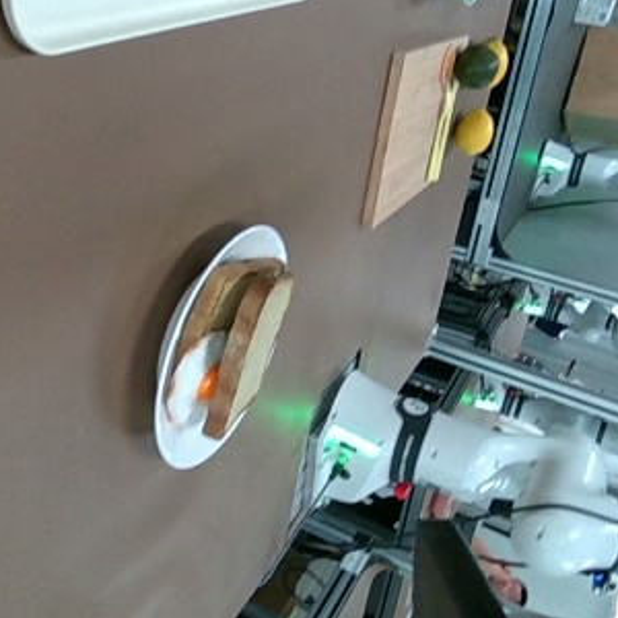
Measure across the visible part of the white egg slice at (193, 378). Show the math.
Physical size ≈ 8.4 cm
Edges: (179, 429), (205, 336)
Size in the image = sqrt((205 - 179)^2 + (429 - 336)^2) = 97 px
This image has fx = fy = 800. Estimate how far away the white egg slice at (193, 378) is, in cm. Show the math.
Depth = focal length * physical size / size in the image = 800 * 8.4 / 97 = 69.3 cm
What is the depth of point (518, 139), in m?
2.234
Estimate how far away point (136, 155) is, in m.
0.552
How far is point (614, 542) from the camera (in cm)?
97.4
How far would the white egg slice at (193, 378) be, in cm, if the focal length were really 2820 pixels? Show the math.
Depth = focal length * physical size / size in the image = 2820 * 8.4 / 97 = 244.2 cm
